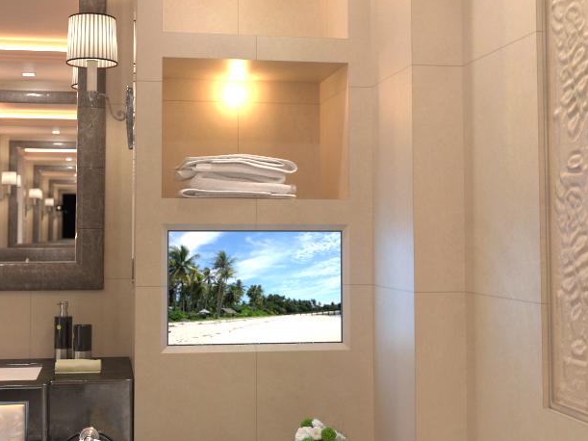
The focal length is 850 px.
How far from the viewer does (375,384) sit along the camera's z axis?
2751mm

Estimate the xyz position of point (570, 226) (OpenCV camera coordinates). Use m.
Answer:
(0.62, 0.01, 1.96)

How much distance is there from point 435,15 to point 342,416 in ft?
4.16

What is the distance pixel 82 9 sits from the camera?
120 inches

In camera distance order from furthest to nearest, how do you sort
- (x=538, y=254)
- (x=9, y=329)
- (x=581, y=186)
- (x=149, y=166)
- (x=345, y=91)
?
(x=9, y=329) > (x=345, y=91) > (x=149, y=166) > (x=538, y=254) > (x=581, y=186)

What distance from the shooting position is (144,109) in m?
2.63

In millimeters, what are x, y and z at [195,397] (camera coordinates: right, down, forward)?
(-305, 547, 2650)

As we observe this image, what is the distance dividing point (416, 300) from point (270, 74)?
1003 millimetres

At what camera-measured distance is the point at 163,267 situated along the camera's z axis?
2637mm

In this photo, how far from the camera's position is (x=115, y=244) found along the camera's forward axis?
3084 millimetres

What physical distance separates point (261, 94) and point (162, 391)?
44.3 inches

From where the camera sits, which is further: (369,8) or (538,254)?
(369,8)

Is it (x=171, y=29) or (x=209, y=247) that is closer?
(x=209, y=247)

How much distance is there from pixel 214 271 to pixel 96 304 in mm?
617

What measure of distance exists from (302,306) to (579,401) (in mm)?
1021

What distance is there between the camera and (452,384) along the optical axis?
2435 millimetres

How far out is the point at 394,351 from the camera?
2.58 metres

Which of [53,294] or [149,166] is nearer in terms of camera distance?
[149,166]

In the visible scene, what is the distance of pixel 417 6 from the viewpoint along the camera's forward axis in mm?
2432

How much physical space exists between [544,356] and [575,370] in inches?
3.9

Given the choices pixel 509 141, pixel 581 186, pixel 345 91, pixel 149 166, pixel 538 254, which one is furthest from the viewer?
pixel 345 91

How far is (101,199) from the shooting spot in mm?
3046

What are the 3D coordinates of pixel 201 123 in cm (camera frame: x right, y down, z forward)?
(-33, -35, 304)
